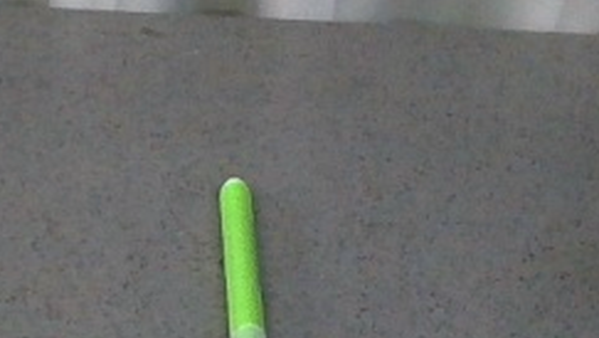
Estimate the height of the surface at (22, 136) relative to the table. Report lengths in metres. Its height is 0.000 m.
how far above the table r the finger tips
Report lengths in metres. The tips are 0.263 m up.
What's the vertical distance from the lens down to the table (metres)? The camera is at 0.334 m.
